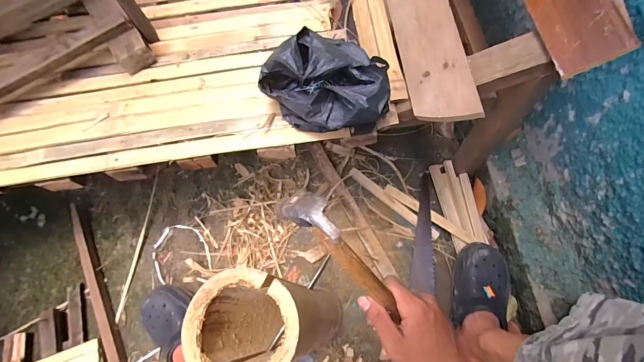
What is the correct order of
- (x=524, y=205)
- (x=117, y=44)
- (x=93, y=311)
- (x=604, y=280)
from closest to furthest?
(x=604, y=280), (x=117, y=44), (x=524, y=205), (x=93, y=311)

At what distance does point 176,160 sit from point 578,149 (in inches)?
28.57

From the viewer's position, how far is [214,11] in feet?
2.435

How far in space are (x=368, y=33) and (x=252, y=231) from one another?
0.533 m

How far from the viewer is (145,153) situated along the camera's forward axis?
61.7 centimetres

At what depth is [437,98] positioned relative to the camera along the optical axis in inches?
21.55

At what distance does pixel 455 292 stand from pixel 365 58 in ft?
1.768

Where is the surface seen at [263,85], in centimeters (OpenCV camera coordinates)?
(-9.4, -15.6, 57.3)

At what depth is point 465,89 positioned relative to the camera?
0.528 metres

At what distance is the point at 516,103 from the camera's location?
0.585 m

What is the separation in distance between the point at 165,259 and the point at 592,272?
37.23 inches

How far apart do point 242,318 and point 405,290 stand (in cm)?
25.5

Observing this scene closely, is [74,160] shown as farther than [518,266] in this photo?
No

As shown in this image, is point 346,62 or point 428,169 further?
point 428,169

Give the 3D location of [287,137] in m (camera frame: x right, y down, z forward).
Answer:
(-0.058, -0.074, 0.605)

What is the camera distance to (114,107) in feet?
2.162

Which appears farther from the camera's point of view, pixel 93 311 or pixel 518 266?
pixel 93 311

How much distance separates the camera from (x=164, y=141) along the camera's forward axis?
62.2 cm

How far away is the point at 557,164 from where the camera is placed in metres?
0.685

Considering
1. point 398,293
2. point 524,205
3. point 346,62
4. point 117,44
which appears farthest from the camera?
point 524,205

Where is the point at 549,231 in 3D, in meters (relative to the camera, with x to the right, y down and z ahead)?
(0.486, 0.108, 0.706)

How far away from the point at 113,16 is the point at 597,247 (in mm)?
1003

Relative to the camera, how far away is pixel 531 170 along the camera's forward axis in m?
0.758
